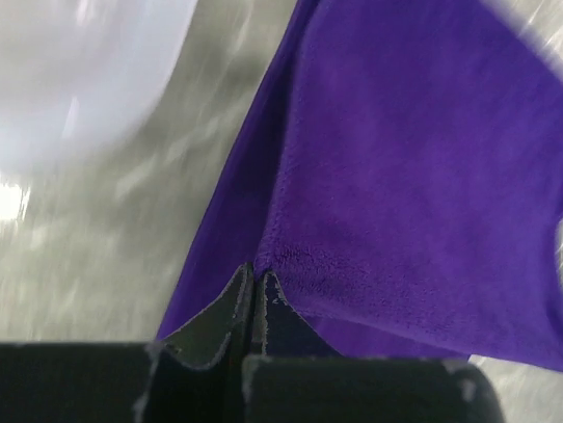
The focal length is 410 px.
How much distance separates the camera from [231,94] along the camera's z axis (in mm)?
201

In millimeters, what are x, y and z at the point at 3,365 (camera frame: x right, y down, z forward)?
(-23, 13, 32)

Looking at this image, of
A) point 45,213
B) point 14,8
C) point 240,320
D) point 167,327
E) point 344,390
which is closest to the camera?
point 344,390

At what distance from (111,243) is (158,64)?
8.9 centimetres

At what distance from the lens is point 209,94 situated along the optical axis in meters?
0.196

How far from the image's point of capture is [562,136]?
0.309 meters

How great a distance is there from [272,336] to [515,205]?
0.962ft

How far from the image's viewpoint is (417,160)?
254 mm

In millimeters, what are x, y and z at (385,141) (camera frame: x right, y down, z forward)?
(61, -40, 239)

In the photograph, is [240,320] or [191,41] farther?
[191,41]

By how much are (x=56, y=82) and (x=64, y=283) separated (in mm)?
95

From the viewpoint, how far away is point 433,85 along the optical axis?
9.52 inches

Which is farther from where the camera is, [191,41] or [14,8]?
[191,41]

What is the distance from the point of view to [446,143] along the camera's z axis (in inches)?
10.25

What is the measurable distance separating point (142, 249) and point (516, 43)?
0.261 m

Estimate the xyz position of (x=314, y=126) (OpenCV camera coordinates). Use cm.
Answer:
(1.7, -4.4, 21.5)

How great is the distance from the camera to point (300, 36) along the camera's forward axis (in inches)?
7.90

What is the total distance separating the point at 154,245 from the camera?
211 mm

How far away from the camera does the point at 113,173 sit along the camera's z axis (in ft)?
0.623

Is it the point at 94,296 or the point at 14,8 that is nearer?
the point at 14,8

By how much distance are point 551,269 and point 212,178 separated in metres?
0.303

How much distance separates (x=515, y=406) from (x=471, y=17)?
1.443 feet

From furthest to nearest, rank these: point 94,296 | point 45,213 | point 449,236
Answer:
point 449,236 → point 94,296 → point 45,213
